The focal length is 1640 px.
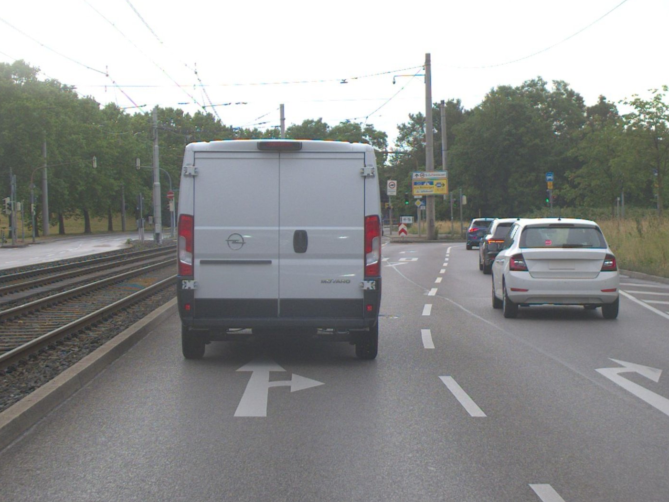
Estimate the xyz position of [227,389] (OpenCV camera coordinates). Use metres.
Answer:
(-0.96, 1.23, 14.59)

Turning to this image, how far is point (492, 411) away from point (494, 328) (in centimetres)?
869

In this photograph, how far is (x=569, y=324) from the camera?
22427 millimetres

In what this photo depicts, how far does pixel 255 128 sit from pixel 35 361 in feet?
12.0

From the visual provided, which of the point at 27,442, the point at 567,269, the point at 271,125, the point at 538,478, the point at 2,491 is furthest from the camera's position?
the point at 567,269

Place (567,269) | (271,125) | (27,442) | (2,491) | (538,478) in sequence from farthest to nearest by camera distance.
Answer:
(567,269), (271,125), (27,442), (538,478), (2,491)

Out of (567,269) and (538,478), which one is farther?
(567,269)

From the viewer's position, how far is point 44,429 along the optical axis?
1130 centimetres

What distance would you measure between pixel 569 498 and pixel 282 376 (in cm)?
663

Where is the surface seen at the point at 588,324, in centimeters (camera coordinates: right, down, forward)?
(350, 100, 2262)

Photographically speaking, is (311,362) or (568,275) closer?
(311,362)

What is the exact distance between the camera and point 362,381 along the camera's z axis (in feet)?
48.4

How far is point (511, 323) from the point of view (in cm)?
2286

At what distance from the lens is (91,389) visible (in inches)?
545

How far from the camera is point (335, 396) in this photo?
44.5 ft

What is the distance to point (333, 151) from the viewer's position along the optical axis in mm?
15450

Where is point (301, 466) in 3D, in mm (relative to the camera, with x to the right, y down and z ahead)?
(-197, 1283, 9799)

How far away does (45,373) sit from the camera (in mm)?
15013

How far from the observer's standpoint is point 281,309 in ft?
50.7

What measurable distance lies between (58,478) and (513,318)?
581 inches

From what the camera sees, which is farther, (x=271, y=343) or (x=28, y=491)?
(x=271, y=343)

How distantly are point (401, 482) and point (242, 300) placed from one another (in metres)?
6.27

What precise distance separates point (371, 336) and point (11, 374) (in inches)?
136
